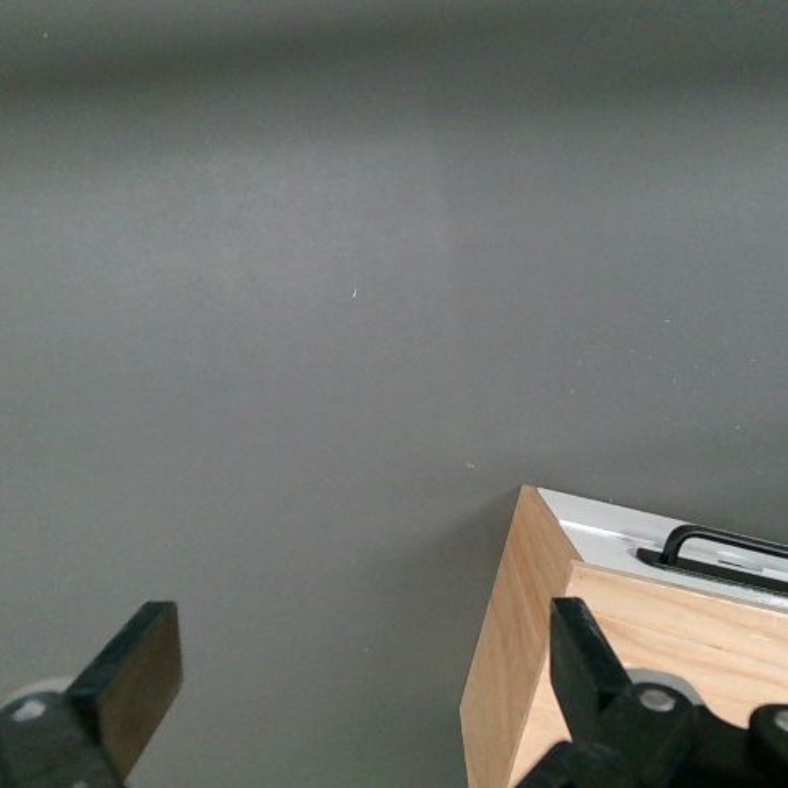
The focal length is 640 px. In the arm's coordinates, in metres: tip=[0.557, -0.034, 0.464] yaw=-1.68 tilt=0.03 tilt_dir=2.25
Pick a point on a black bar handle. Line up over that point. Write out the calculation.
Black bar handle: at (688, 532)
Going straight down, the gripper lands at: (406, 413)
Offset right in the picture ~ 0.220 m
Offset up in the picture ~ -0.078 m
Picture right, in the arm's axes = (cos(yaw), sin(yaw)) = (cos(-1.68), sin(-1.68)) = (-0.109, -0.994)
Picture up, in the arm's axes = (-sin(yaw), cos(yaw)) = (0.994, -0.109)
Move = offset right * picture right + offset up * picture up = 0.220 * (-0.109, -0.994) + (-0.078) * (0.994, -0.109) = (-0.102, -0.210) m
Goal = tip + move = (0.557, -0.034) + (-0.102, -0.210) = (0.455, -0.244) m
Distance to move = sqrt((-0.102)**2 + (-0.210)**2) = 0.233 m
Lined up before the move (within 0.02 m)? 0.233 >= 0.02, so no
